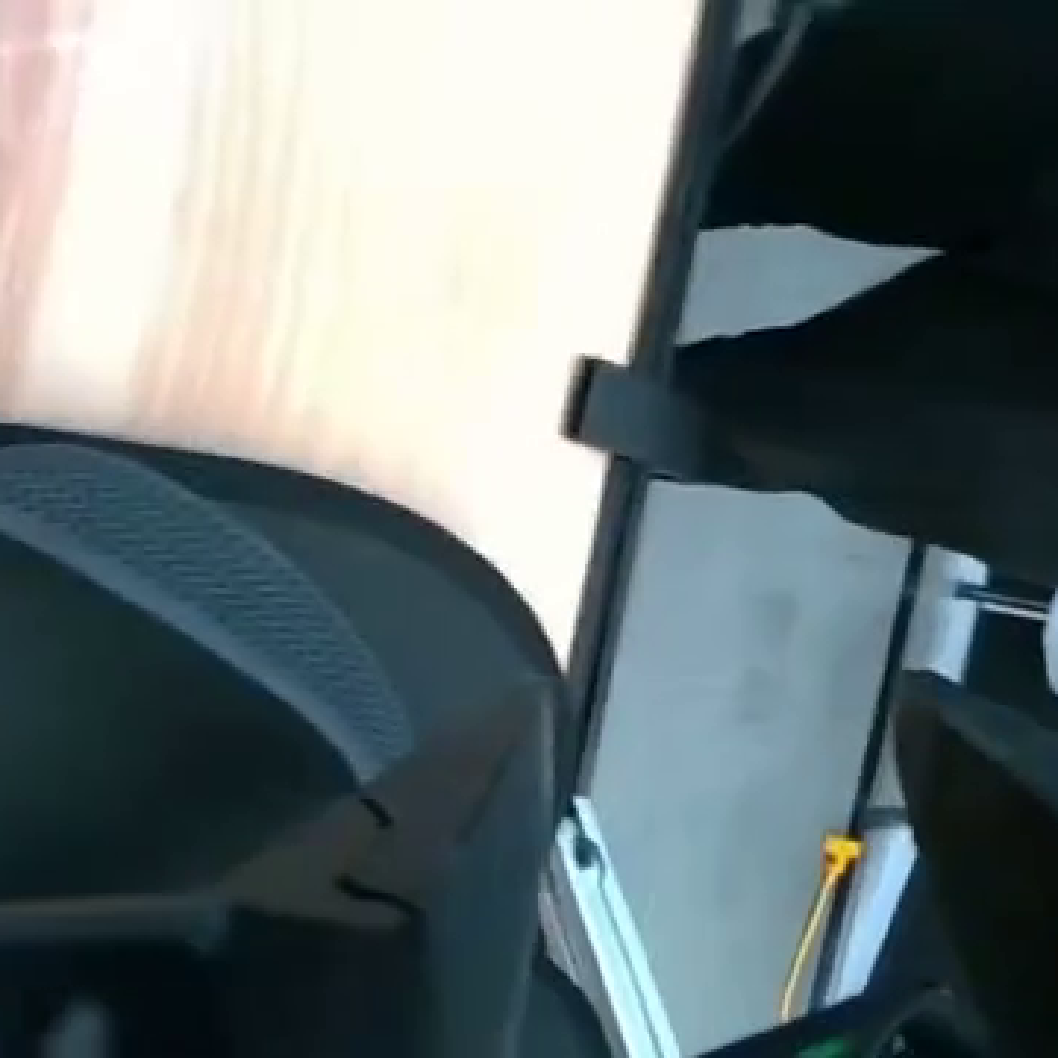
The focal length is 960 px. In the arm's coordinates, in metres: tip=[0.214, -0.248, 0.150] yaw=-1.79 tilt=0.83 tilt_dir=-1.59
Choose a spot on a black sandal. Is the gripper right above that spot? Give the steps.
Black sandal: at (42, 733)
Going straight down, the gripper lands at: (308, 574)
Error right in the image ~ -0.038 m
Error up in the image ~ -0.029 m
Image right, in the arm's axes = (cos(yaw), sin(yaw)) = (cos(-1.79), sin(-1.79)) = (-0.217, -0.976)
Image up, in the arm's axes = (-sin(yaw), cos(yaw)) = (0.976, -0.217)
Move = error right * image right + error up * image up = -0.038 * (-0.217, -0.976) + (-0.029) * (0.976, -0.217) = (-0.020, 0.043) m
New position = tip + move = (0.214, -0.248) + (-0.020, 0.043) = (0.194, -0.205) m
Distance to move = sqrt((-0.020)**2 + 0.043**2) = 0.047 m
Lined up (within 0.02 m)? 0.047 >= 0.02, so no
